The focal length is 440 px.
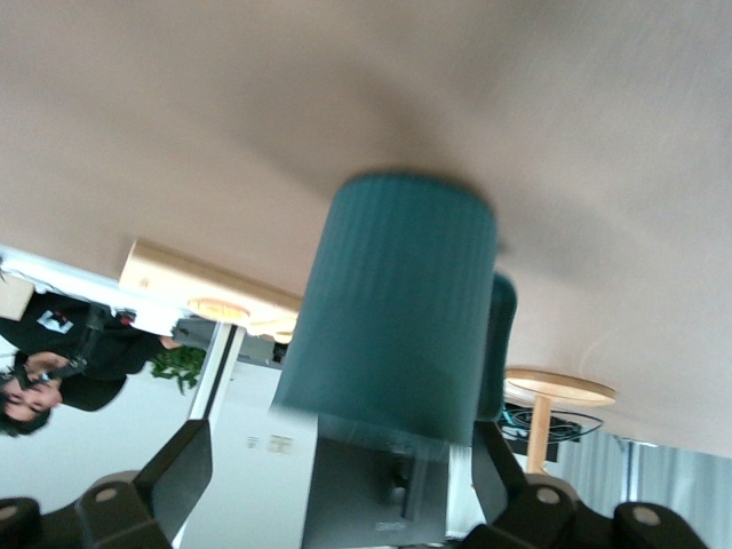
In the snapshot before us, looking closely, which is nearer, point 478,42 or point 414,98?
point 478,42

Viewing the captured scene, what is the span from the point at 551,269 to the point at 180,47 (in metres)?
0.190

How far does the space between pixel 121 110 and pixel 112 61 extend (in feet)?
0.106

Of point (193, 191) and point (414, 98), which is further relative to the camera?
point (193, 191)

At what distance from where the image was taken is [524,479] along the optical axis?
0.117m

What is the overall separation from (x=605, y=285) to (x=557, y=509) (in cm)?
16.2

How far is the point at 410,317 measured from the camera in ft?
0.476

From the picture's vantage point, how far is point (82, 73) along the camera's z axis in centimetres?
15.7

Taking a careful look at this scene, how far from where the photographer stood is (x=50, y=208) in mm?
346

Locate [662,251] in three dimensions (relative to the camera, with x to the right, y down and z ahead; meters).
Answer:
(0.122, -0.012, 0.182)

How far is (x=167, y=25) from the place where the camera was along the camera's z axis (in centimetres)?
12.5

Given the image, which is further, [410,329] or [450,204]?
[450,204]

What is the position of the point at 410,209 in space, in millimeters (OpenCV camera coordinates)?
(15, -26, 163)

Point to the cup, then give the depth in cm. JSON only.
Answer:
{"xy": [389, 309], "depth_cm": 14.6}

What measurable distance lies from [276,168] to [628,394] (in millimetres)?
524

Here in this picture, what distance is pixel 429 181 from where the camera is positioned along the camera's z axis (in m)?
0.169

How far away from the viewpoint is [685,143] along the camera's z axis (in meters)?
0.122

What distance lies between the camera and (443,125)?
0.139 meters
